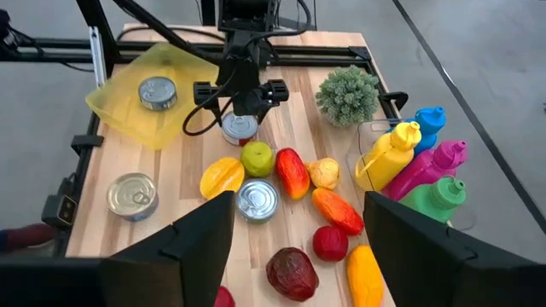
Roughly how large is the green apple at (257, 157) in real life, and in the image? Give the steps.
Physical size: about 7.3 cm
Edges: (257, 141), (257, 176)
Apparent size = 176 - 141 = 35 px
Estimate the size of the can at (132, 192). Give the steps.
Physical size: about 8.9 cm
Edges: (132, 173), (132, 221)
Apparent size = 221 - 173 = 48 px
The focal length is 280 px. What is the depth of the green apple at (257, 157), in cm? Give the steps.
Depth = focal length * physical size / apparent size = 280 * 7.3 / 35 = 58.4 cm
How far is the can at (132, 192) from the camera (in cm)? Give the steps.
Depth = focal length * physical size / apparent size = 280 * 8.9 / 48 = 51.9 cm
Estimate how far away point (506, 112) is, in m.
2.18
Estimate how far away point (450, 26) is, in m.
2.80
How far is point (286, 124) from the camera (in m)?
0.70
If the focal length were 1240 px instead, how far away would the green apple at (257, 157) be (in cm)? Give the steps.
Depth = focal length * physical size / apparent size = 1240 * 7.3 / 35 = 258.6 cm
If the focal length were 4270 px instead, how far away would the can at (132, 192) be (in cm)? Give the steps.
Depth = focal length * physical size / apparent size = 4270 * 8.9 / 48 = 791.7 cm
